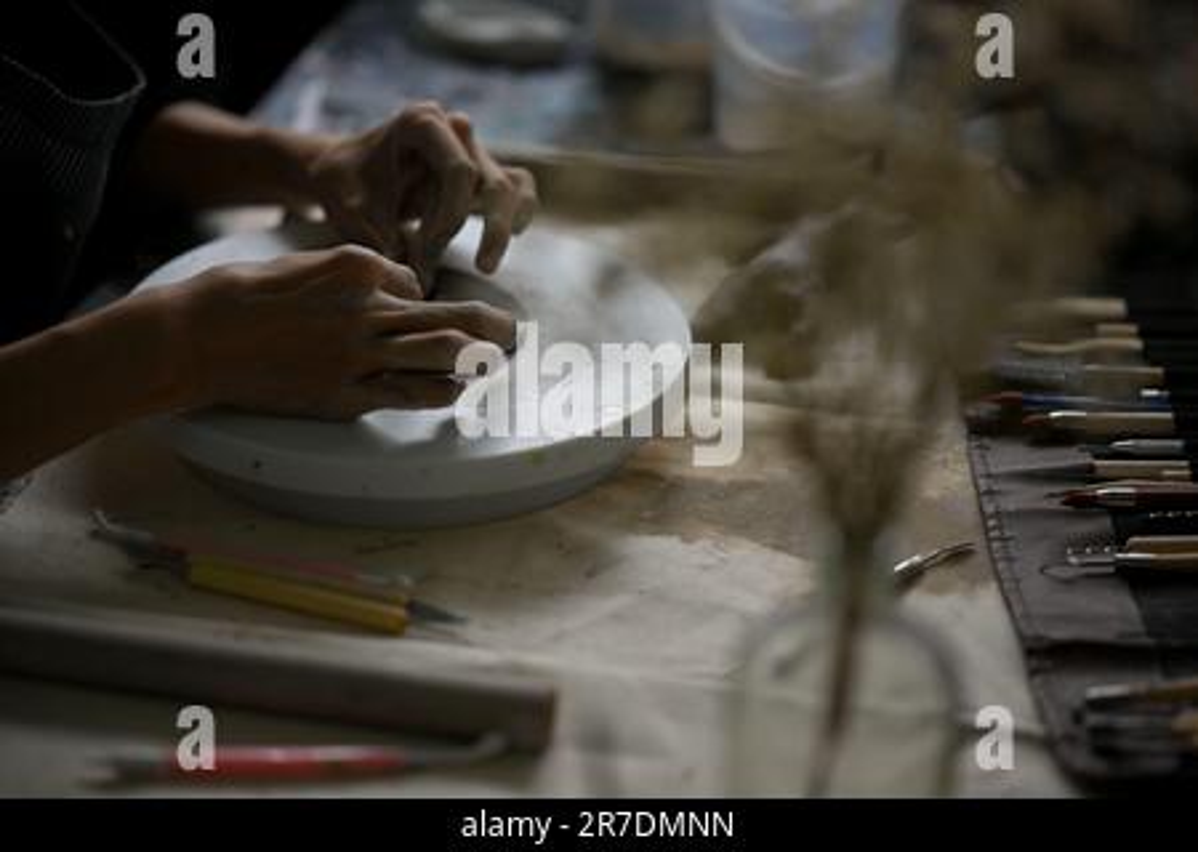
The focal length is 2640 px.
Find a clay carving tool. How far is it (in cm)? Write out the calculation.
Pixel: (299, 762)
Opposite edges: (107, 768), (507, 746)
Apparent size = sqrt((507 - 107)^2 + (768 - 746)^2) = 401 px
Real size: about 16.8 cm
Distance from the camera = focal length * real size / apparent size = 2640 * 16.8 / 401 = 110.6 cm
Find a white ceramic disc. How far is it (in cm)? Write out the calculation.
Pixel: (435, 440)
Opposite edges: (190, 461), (685, 334)
Apparent size = sqrt((685 - 190)^2 + (461 - 334)^2) = 511 px
Real size: about 24.4 cm
Distance from the camera = focal length * real size / apparent size = 2640 * 24.4 / 511 = 126.1 cm
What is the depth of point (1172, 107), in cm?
167.1
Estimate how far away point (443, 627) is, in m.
1.20
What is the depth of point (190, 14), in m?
1.58
